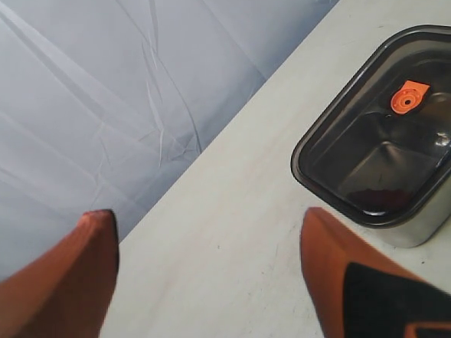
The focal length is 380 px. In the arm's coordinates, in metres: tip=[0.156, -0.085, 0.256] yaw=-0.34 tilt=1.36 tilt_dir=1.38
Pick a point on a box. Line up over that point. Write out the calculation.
Box: pixel (420, 230)
Going straight down, the gripper lands: below the image
Offset right in the image ~ 0.057 m
Offset up in the image ~ 0.141 m
Image right, in the arm's axes = (cos(yaw), sin(yaw)) = (cos(-0.34), sin(-0.34)) = (0.943, -0.333)
Image up, in the arm's axes = (-sin(yaw), cos(yaw)) = (0.333, 0.943)
Move = offset right * image right + offset up * image up = 0.057 * (0.943, -0.333) + 0.141 * (0.333, 0.943) = (0.101, 0.114) m
Goal = tip + move = (0.156, -0.085) + (0.101, 0.114) = (0.257, 0.029) m
Length of the move = sqrt(0.101**2 + 0.114**2) = 0.152 m
Already lined up (within 0.02 m)? 0.152 >= 0.02, so no
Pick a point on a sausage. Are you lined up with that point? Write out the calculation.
Sausage: pixel (377, 198)
Going straight down, the gripper lands: below the image
Offset right in the image ~ 0.037 m
Offset up in the image ~ 0.191 m
Image right, in the arm's axes = (cos(yaw), sin(yaw)) = (cos(-0.34), sin(-0.34)) = (0.943, -0.333)
Image up, in the arm's axes = (-sin(yaw), cos(yaw)) = (0.333, 0.943)
Move = offset right * image right + offset up * image up = 0.037 * (0.943, -0.333) + 0.191 * (0.333, 0.943) = (0.098, 0.168) m
Goal = tip + move = (0.156, -0.085) + (0.098, 0.168) = (0.254, 0.083) m
Length of the move = sqrt(0.098**2 + 0.168**2) = 0.194 m
Lined up (within 0.02 m)? 0.194 >= 0.02, so no
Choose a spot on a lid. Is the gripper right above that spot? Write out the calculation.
Lid: pixel (343, 123)
Going straight down, the gripper lands: below the image
Offset right in the image ~ 0.045 m
Offset up in the image ~ 0.291 m
Image right, in the arm's axes = (cos(yaw), sin(yaw)) = (cos(-0.34), sin(-0.34)) = (0.943, -0.333)
Image up, in the arm's axes = (-sin(yaw), cos(yaw)) = (0.333, 0.943)
Move = offset right * image right + offset up * image up = 0.045 * (0.943, -0.333) + 0.291 * (0.333, 0.943) = (0.139, 0.259) m
Goal = tip + move = (0.156, -0.085) + (0.139, 0.259) = (0.295, 0.174) m
Length of the move = sqrt(0.139**2 + 0.259**2) = 0.294 m
Lined up (within 0.02 m)? 0.294 >= 0.02, so no
